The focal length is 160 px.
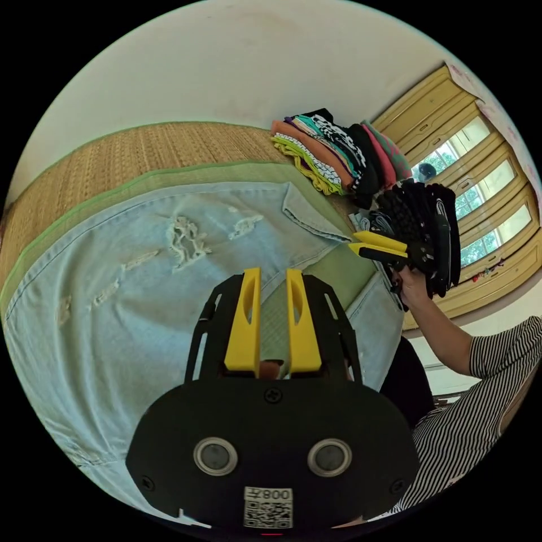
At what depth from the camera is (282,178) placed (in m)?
0.374

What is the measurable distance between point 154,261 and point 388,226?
0.574 m

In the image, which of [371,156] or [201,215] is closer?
[201,215]

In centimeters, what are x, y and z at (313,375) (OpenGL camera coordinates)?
(1.7, -4.3, -6.0)

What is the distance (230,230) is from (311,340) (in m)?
0.212

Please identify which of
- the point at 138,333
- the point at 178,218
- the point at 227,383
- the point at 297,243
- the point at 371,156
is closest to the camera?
the point at 227,383

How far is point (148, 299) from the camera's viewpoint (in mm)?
155

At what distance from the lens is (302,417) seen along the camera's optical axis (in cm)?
4.0

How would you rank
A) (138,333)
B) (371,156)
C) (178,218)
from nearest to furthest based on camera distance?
(138,333)
(178,218)
(371,156)

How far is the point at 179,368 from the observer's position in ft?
0.484

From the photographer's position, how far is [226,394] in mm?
46

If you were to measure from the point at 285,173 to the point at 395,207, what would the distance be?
13.37 inches

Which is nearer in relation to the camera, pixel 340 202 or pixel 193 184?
pixel 193 184

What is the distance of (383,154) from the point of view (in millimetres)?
486

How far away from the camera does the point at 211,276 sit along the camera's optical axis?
0.200 meters

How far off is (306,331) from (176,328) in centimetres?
16.2

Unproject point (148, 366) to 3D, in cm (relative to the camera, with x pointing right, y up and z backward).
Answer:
(-14.3, -10.4, -13.0)

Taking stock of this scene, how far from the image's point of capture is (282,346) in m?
0.223

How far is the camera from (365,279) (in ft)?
1.297

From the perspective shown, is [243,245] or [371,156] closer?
[243,245]

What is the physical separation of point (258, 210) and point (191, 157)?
207 mm

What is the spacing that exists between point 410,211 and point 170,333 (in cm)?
60.1

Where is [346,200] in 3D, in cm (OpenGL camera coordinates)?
(28.1, 28.7, -52.9)
